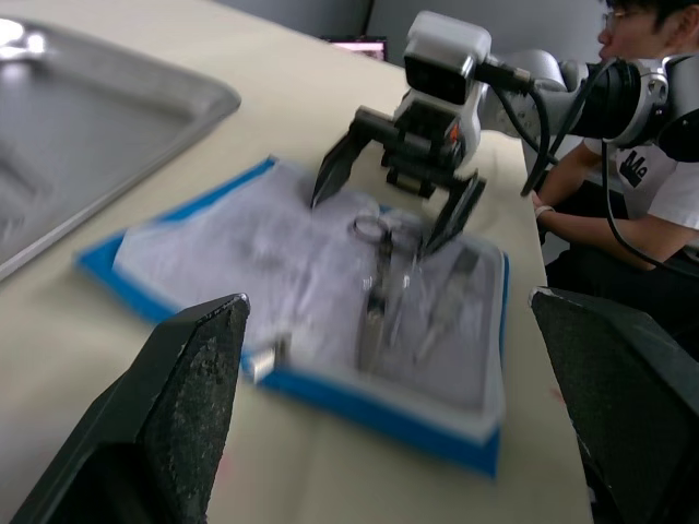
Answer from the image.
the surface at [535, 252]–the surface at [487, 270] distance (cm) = 7.1
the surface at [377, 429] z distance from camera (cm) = 16.1
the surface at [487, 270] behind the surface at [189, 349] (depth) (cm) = 19.6
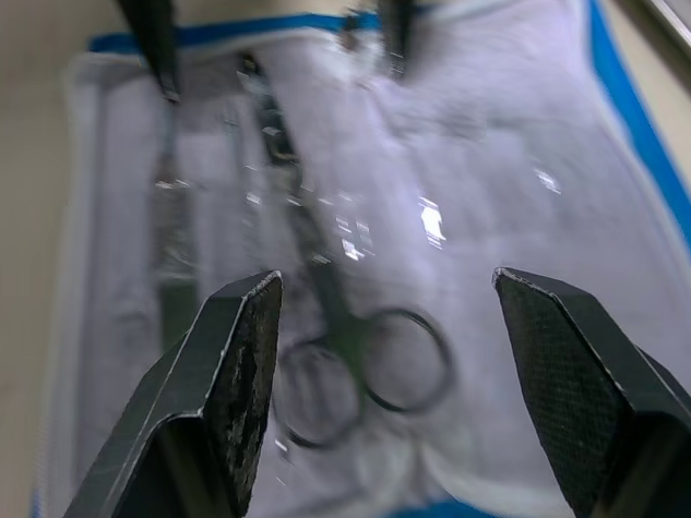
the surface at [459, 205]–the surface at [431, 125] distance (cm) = 3.1
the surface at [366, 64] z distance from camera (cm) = 15.3
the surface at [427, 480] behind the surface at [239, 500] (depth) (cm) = 3.9
